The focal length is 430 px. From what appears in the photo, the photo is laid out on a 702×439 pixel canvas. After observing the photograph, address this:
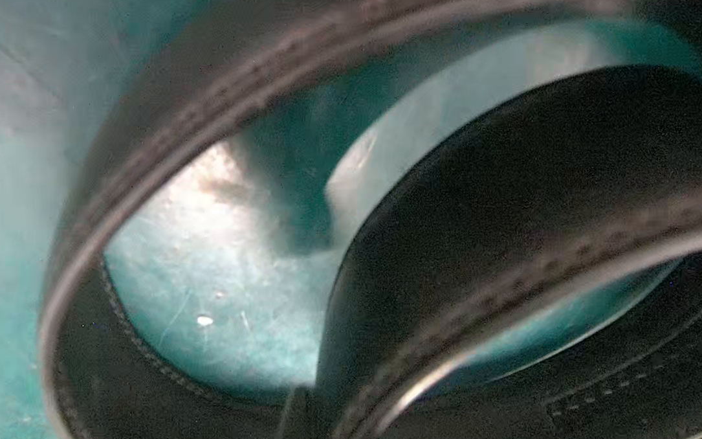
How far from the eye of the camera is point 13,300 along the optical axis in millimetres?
100

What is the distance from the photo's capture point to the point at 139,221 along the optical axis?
0.300 feet

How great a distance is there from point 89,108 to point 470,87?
7.2 cm

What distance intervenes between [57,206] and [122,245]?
16 mm

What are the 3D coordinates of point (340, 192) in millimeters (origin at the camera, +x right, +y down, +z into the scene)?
(-3, -6, 98)

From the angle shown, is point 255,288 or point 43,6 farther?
point 255,288

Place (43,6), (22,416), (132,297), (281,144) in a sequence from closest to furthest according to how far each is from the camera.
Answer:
(43,6), (281,144), (132,297), (22,416)

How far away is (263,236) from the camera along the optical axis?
0.338 ft

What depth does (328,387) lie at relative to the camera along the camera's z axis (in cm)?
7.9

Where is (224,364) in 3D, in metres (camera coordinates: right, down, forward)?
(-0.040, 0.042, 0.137)

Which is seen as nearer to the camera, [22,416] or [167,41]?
[167,41]

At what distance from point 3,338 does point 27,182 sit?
5.3 centimetres

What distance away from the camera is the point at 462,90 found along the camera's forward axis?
0.285 ft

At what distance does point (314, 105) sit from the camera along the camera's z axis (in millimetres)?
82

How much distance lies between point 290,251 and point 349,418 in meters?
0.045

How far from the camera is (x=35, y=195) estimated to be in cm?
8.2

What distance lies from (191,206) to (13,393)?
9.0 centimetres

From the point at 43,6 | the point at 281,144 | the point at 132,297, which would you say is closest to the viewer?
the point at 43,6

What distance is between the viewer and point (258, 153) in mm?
86

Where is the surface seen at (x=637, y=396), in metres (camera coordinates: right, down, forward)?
(0.089, 0.051, 0.152)

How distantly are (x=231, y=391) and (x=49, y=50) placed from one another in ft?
0.378

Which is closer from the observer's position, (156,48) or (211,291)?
(156,48)

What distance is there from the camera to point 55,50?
65 millimetres
